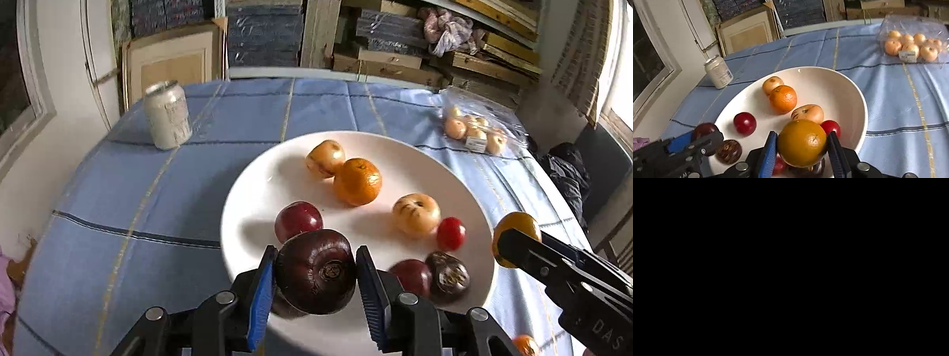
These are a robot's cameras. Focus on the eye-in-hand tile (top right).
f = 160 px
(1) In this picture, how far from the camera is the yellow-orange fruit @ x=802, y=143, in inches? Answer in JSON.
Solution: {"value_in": 4.2}
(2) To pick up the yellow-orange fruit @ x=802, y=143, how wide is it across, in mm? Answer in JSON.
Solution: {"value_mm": 35}
